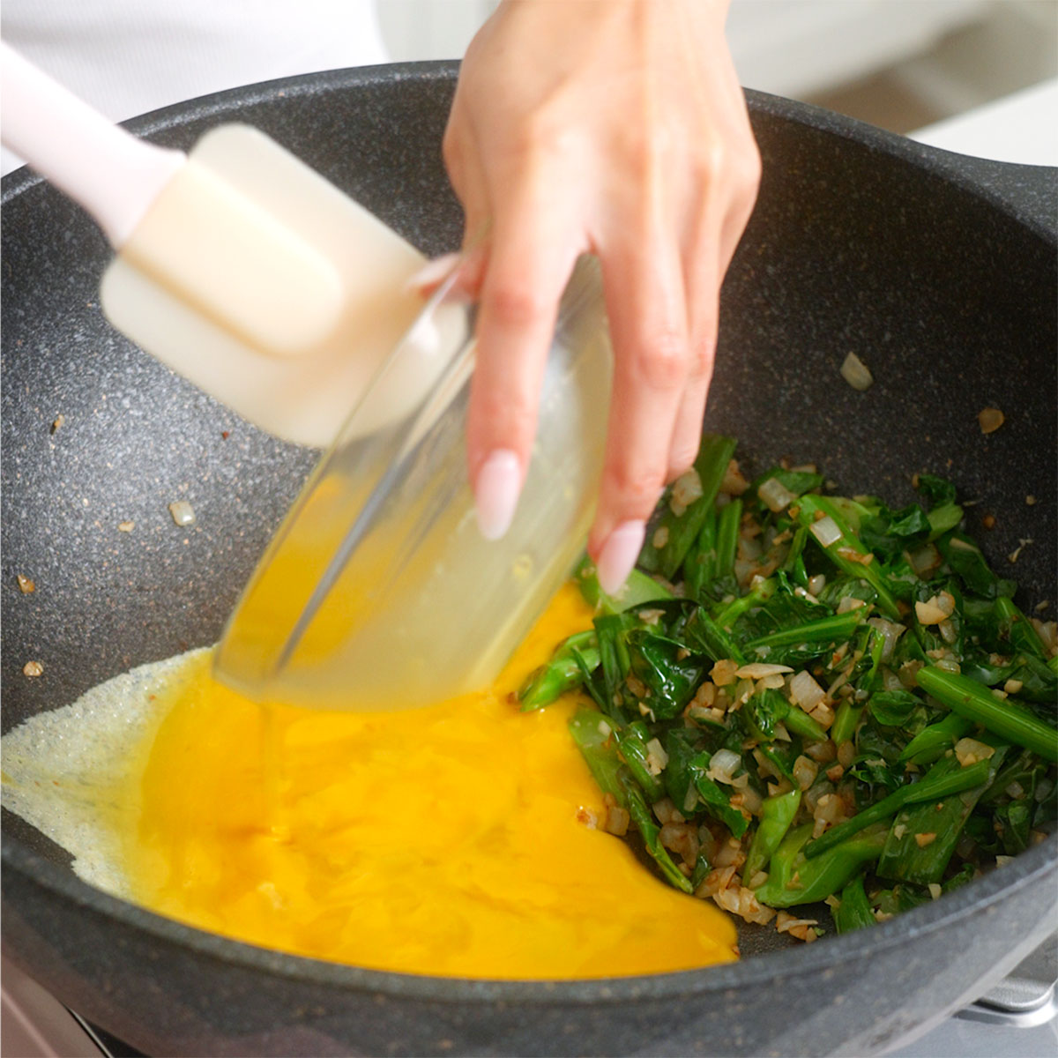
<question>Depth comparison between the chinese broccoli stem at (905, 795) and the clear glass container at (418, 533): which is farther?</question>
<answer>chinese broccoli stem</answer>
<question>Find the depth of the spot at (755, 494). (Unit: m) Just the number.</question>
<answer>0.573</answer>
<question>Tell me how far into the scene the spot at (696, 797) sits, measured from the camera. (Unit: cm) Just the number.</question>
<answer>49.9</answer>
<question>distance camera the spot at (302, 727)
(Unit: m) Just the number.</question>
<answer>0.513</answer>
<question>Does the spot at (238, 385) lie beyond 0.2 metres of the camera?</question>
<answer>yep</answer>
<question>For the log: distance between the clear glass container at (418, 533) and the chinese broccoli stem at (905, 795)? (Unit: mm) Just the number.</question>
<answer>167</answer>
